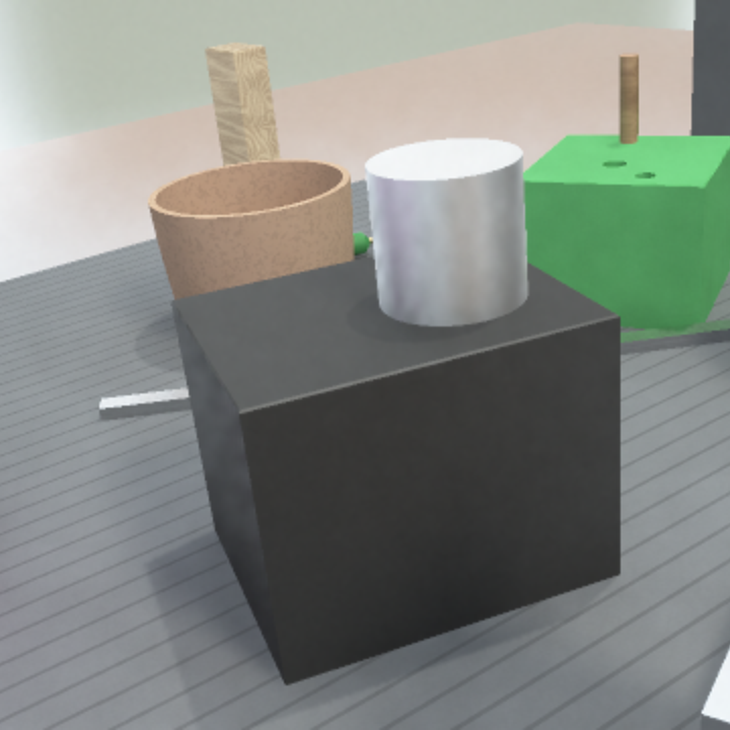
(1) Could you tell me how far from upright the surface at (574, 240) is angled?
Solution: 0°
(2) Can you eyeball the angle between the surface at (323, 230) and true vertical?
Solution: 4°
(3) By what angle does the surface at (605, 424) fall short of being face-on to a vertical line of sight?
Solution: 90°
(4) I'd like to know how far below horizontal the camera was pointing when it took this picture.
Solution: 25°
